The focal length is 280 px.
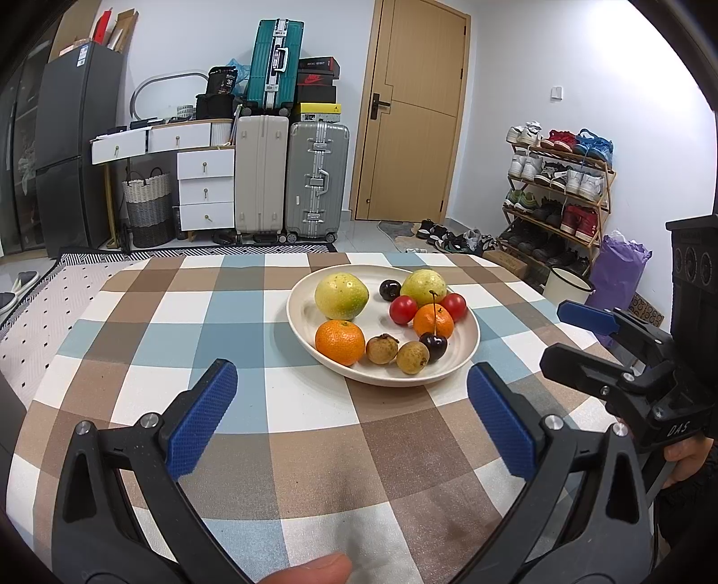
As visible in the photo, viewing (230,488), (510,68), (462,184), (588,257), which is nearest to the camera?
(230,488)

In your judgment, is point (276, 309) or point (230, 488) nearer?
point (230, 488)

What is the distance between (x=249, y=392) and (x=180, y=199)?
1553 millimetres

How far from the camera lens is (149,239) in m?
1.349

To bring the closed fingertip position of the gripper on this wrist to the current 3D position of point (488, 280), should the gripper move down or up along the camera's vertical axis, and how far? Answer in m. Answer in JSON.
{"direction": "up", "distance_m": 0.035}

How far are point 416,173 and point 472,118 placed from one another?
29.95 inches

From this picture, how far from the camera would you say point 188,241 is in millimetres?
1507

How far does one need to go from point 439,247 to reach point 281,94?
1.395 metres

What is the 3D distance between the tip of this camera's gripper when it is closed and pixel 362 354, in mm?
94

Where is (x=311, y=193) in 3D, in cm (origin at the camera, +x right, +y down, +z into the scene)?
(-22.9, -50.4, 152.5)

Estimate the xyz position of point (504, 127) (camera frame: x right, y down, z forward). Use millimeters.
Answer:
(1174, -1172, 1637)

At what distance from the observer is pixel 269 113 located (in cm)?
131.8

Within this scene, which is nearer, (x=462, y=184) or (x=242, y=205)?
(x=242, y=205)

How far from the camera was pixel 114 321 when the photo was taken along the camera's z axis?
0.729 ft

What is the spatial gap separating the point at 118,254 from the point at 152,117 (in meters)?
0.975

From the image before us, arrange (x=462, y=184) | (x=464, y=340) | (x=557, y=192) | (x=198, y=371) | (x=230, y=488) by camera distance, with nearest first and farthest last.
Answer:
(x=230, y=488) → (x=198, y=371) → (x=464, y=340) → (x=557, y=192) → (x=462, y=184)

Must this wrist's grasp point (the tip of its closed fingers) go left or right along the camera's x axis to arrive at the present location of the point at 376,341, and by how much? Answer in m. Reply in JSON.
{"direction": "right", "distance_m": 0.021}

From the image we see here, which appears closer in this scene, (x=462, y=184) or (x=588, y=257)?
(x=588, y=257)

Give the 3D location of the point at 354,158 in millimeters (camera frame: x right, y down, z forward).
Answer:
(28, -943, 1983)

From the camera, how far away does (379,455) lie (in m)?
0.159

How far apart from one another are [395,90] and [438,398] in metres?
2.243

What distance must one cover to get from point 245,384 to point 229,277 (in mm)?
185

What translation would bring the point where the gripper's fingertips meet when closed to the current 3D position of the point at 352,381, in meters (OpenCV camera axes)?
(0.001, 0.048, 0.088)

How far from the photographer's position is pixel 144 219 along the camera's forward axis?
128.5 centimetres

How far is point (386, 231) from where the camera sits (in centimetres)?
205.3

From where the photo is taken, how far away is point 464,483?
137 millimetres

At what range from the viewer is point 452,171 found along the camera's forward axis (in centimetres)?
225.5
